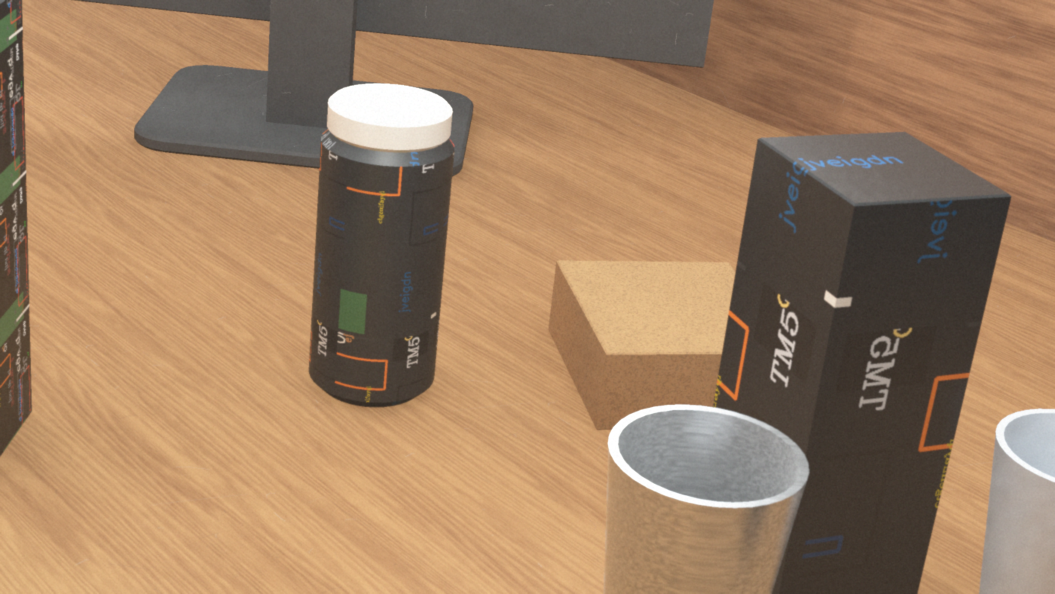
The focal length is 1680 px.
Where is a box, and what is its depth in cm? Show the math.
Position in the image: (860, 341)
Opposite edges: (723, 343), (967, 384)
Apparent span = √((967 - 723)² + (384 - 343)²) = 247 px
True span ≈ 9.6 cm
Depth = focal length × true span / apparent span = 1680 × 9.6 / 247 = 65.3 cm
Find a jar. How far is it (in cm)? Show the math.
Position in the image: (380, 243)
Opposite edges: (367, 406), (392, 84)
Apparent span = √((392 - 367)² + (406 - 84)²) = 323 px
True span ≈ 15.4 cm
Depth = focal length × true span / apparent span = 1680 × 15.4 / 323 = 80.1 cm
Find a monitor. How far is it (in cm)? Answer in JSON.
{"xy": [325, 62], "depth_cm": 112.7}
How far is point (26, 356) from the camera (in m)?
0.759
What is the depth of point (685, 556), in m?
0.556
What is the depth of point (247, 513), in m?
0.718
